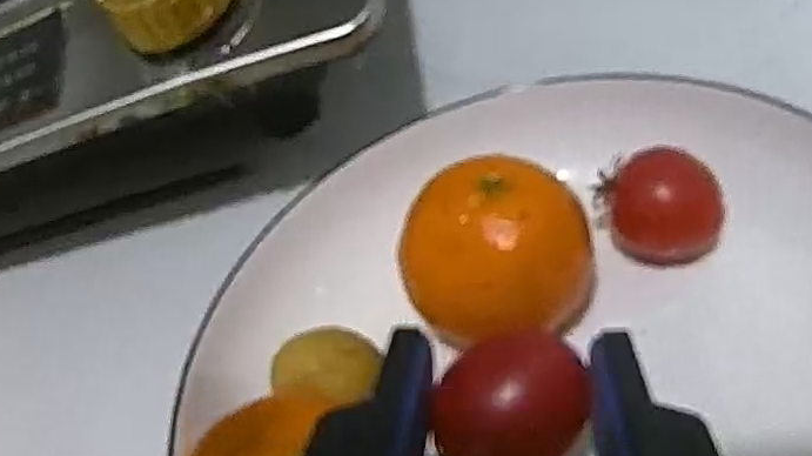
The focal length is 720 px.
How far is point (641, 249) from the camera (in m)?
0.171
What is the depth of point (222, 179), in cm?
24.7
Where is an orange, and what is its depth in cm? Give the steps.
Position in the image: (494, 245)
Edge pixels: (399, 263), (590, 232)
Size in pixels = sqrt((590 - 399)**2 + (263 - 232)**2) = 193 px
Actual size ~ 4.2 cm
Distance from the camera = focal length * actual size / size in pixels = 720 * 4.2 / 193 = 15.7 cm
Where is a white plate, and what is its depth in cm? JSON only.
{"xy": [806, 340], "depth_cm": 15.5}
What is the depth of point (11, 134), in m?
0.181
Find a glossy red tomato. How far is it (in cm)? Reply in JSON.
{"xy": [512, 399], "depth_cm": 11.1}
